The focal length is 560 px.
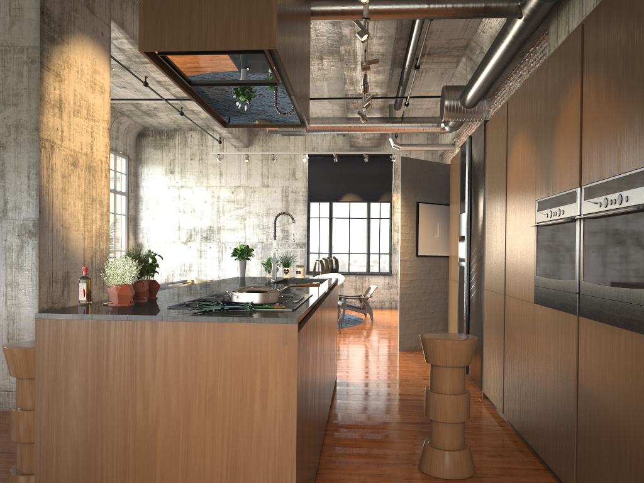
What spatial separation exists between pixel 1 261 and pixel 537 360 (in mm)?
4923

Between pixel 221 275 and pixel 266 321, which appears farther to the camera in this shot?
pixel 221 275

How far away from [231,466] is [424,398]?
383 centimetres

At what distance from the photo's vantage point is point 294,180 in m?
16.4

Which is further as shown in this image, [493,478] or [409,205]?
[409,205]

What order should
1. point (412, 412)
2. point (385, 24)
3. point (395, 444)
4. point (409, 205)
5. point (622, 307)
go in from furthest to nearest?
point (409, 205) > point (385, 24) > point (412, 412) > point (395, 444) > point (622, 307)

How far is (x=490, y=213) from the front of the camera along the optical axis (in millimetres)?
5824

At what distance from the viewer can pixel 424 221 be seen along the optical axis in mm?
9201

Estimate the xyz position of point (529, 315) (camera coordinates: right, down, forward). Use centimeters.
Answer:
(165, 44, 442)

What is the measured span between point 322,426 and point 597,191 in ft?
8.40

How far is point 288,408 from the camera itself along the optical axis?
2549 mm

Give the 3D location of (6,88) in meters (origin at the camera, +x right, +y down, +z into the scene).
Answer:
(-3.04, -1.64, 5.37)

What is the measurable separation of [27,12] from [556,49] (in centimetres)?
477

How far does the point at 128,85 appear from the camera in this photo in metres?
12.4

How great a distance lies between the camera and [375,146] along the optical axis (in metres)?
16.0

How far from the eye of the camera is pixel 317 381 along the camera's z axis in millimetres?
3810

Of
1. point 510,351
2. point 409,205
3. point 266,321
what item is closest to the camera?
point 266,321

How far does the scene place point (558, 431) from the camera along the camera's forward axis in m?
3.75

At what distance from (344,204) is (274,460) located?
46.3 ft

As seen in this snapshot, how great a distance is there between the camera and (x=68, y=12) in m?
5.84

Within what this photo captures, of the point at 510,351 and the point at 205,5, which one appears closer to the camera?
the point at 205,5

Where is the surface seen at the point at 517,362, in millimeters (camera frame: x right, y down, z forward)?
(1665, 879, 4754)

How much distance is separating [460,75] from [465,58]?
2.63 ft
